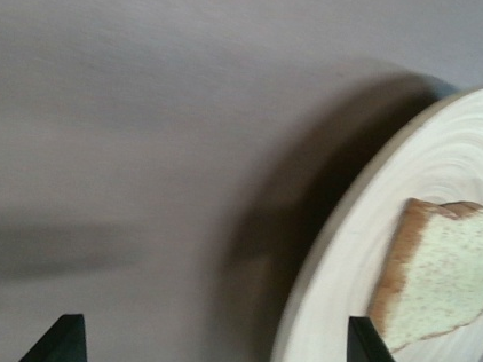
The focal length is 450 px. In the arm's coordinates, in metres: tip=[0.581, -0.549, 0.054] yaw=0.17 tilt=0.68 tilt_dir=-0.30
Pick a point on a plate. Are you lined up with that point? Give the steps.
Plate: pixel (469, 147)
Going straight down, the gripper lands at: (149, 272)
Gap right in the image ≈ 0.228 m
Gap up in the image ≈ 0.022 m
Image right, in the arm's axes = (cos(yaw), sin(yaw)) = (cos(0.17), sin(0.17)) = (0.986, 0.169)
Image up, in the arm's axes = (-sin(yaw), cos(yaw)) = (-0.169, 0.986)
Move = gap right × image right + gap up × image up = 0.228 × (0.986, 0.169) + 0.022 × (-0.169, 0.986) = (0.221, 0.060) m
Goal = tip + move = (0.581, -0.549) + (0.221, 0.060) = (0.802, -0.489) m
Distance to move = √(0.221² + 0.060²) = 0.229 m
Lined up (within 0.02 m)? 0.229 ≥ 0.02, so no
